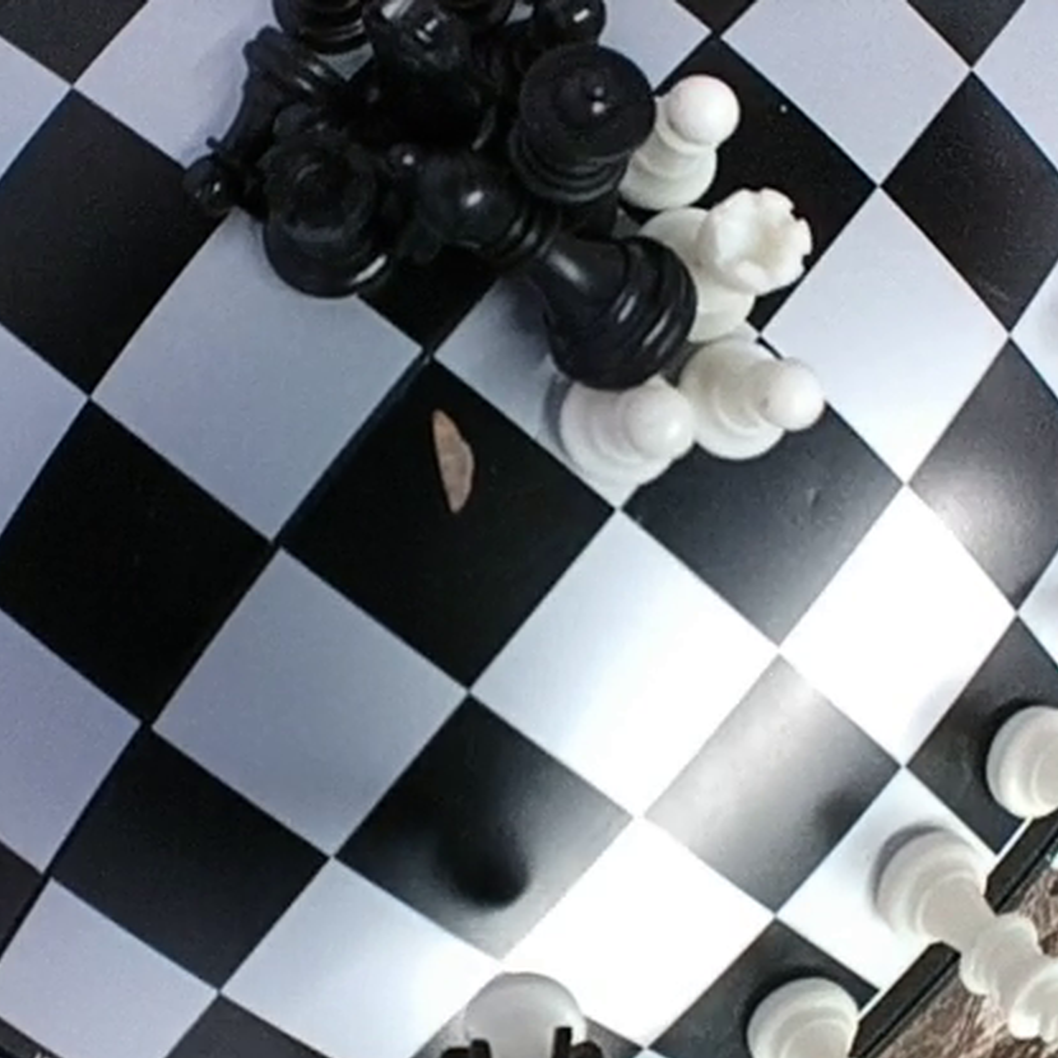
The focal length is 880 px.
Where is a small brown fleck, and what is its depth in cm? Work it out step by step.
Position in the image: (455, 457)
Opposite edges: (448, 417), (463, 507)
Size in pixels = √((463 − 448)² + (507 − 417)²) = 91 px
Real size ≈ 1.2 cm
Depth = focal length × real size / size in pixels = 880 × 1.2 / 91 = 11.6 cm
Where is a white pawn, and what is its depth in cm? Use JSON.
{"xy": [806, 1026], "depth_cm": 12.8}
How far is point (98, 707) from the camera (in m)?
0.113
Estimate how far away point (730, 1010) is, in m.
0.135
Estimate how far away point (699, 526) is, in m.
0.117
